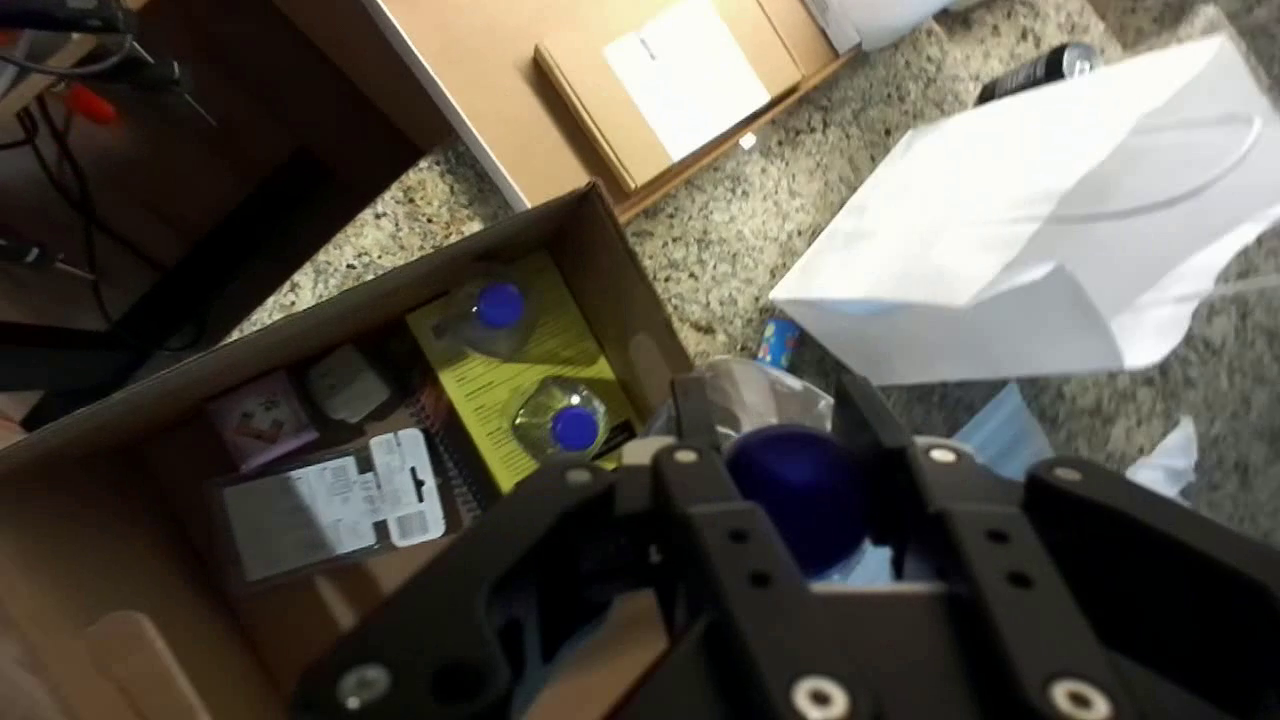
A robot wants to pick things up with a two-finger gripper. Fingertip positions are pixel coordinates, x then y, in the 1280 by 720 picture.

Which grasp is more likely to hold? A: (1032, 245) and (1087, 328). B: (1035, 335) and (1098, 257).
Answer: B

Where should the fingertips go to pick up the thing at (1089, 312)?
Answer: [[1060, 323], [1089, 276]]

